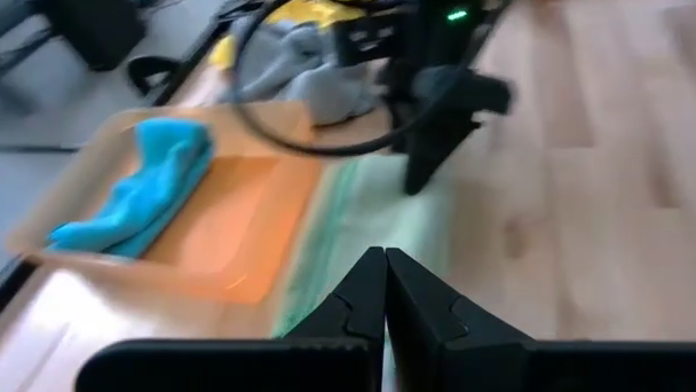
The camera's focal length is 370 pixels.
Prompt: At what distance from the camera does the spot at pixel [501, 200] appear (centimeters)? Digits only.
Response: 30.7

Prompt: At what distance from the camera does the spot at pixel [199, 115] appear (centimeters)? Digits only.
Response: 41.2

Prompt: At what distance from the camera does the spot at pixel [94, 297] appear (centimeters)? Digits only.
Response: 35.3

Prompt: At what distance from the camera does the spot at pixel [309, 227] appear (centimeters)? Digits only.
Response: 34.2

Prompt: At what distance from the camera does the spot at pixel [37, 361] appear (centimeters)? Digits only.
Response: 32.3

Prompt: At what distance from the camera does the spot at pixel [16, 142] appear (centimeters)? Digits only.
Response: 254.0

